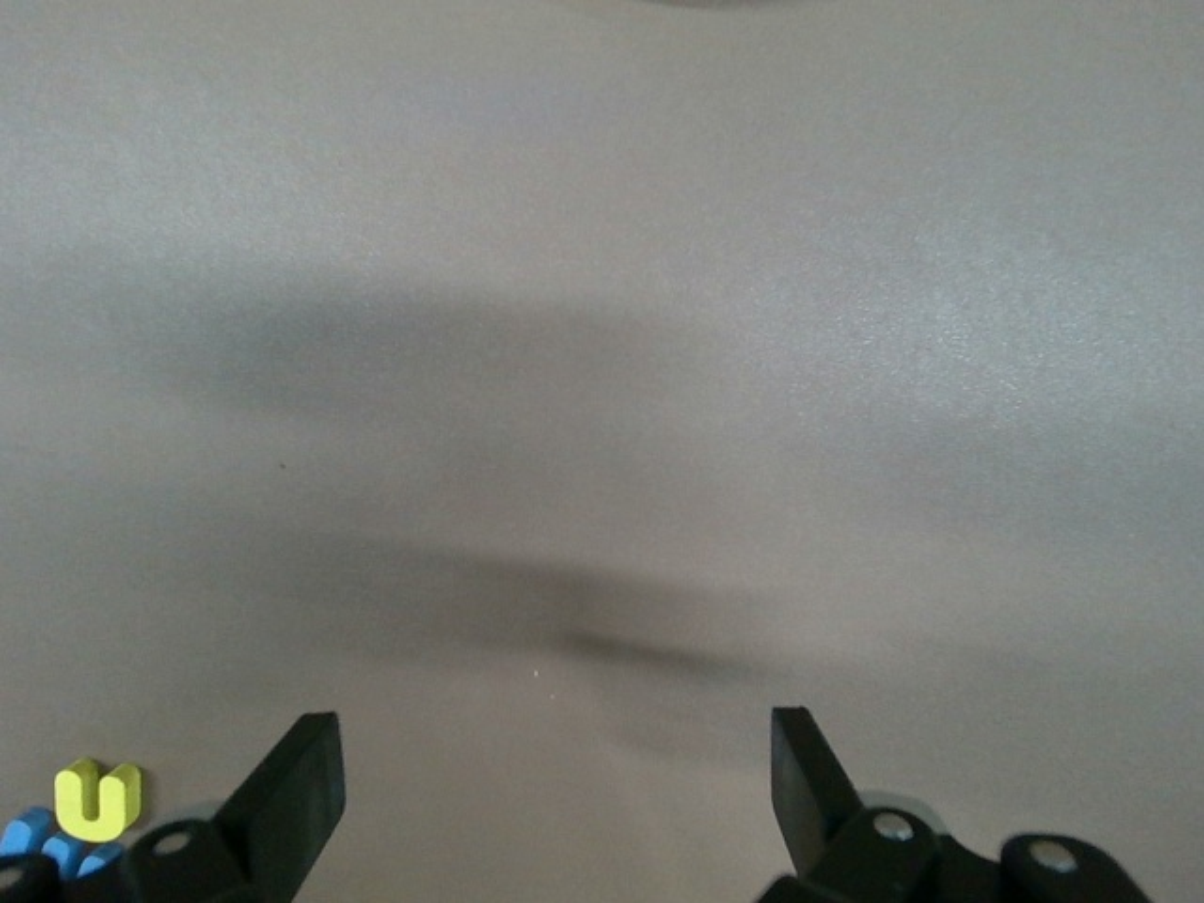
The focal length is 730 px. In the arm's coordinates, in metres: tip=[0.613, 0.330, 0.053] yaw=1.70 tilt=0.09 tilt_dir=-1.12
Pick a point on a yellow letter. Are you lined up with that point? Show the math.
Yellow letter: at (95, 809)
Where the gripper would land: (584, 625)
Gap right in the image: about -0.162 m
Gap up in the image: about -0.065 m
Image right, in the arm's axes = (cos(yaw), sin(yaw)) = (cos(1.70), sin(1.70)) = (-0.129, 0.992)
Image up, in the arm's axes = (-sin(yaw), cos(yaw)) = (-0.992, -0.129)
Move = gap right * image right + gap up * image up = -0.162 * (-0.129, 0.992) + (-0.065) * (-0.992, -0.129) = (0.085, -0.152) m
Goal = tip + move = (0.613, 0.330) + (0.085, -0.152) = (0.698, 0.178) m
Distance to move = sqrt(0.085^2 + (-0.152)^2) = 0.174 m
Lined up (within 0.02 m)? 0.174 >= 0.02, so no
